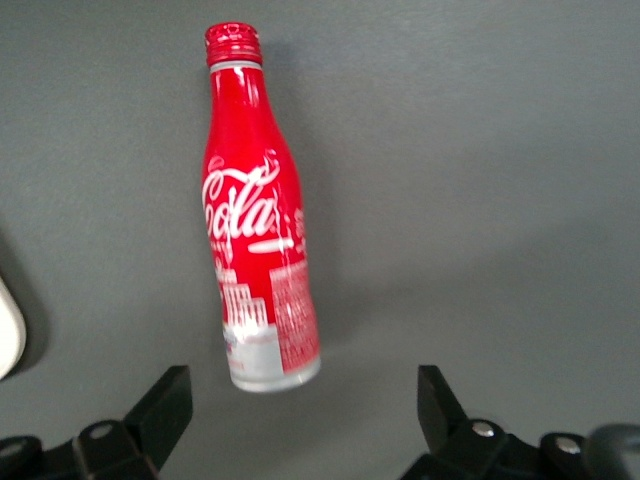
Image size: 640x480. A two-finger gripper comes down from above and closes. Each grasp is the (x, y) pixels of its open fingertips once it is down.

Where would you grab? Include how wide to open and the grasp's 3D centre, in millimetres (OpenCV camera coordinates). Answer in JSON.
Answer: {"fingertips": [[193, 217], [322, 203]], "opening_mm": 71, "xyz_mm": [-36, -17, 212]}

